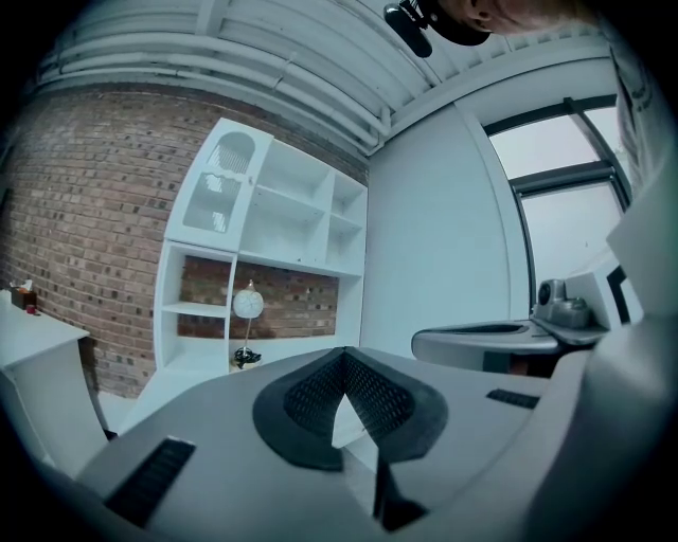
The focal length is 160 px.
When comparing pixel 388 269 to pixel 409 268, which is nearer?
pixel 409 268

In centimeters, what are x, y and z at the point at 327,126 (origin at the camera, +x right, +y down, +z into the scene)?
(-11.6, -122.7, 113.1)

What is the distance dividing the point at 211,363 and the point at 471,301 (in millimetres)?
1337

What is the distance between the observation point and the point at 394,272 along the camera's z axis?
1176mm

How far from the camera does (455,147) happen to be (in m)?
0.87

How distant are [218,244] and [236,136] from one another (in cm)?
55.6

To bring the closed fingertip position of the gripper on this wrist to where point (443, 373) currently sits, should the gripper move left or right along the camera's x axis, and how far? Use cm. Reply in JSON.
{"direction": "right", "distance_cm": 4.1}

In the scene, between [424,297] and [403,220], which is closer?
[424,297]

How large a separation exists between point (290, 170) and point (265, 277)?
0.71m

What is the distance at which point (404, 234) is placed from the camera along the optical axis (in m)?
1.16

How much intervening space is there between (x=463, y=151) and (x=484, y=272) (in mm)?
856

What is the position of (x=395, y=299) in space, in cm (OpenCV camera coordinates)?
(39.9, 23.6, 112.8)

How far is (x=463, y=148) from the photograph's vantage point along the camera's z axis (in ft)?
2.68

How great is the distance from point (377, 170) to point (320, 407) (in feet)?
5.94

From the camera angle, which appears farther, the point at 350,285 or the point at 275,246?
the point at 350,285

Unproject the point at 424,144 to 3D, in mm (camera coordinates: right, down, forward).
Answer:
(705, -1042, 1075)

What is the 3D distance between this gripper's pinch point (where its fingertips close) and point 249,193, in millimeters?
749

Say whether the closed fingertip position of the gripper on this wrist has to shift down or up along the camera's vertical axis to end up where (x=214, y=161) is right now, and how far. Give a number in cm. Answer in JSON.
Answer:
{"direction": "up", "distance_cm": 51.8}

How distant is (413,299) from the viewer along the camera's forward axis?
1021 mm

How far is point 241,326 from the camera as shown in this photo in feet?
2.67

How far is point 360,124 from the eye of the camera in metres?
1.20

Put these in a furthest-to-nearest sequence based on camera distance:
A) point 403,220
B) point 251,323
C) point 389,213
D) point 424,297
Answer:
point 389,213 → point 403,220 → point 424,297 → point 251,323

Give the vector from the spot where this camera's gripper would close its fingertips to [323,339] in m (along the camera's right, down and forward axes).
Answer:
(-0.128, 0.444, 0.928)

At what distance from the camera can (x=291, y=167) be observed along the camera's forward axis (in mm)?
905

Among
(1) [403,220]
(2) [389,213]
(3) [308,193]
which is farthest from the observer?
(2) [389,213]

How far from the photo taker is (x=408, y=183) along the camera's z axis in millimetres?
1176

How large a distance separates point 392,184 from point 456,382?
154.2 centimetres
